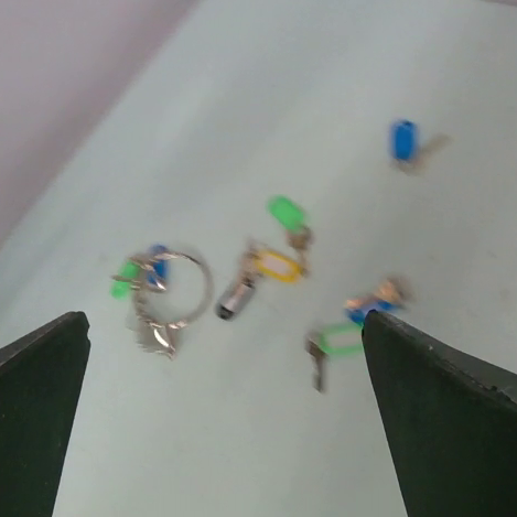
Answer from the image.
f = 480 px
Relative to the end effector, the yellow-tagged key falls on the right.
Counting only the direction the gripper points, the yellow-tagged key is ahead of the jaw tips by twenty-one centimetres.
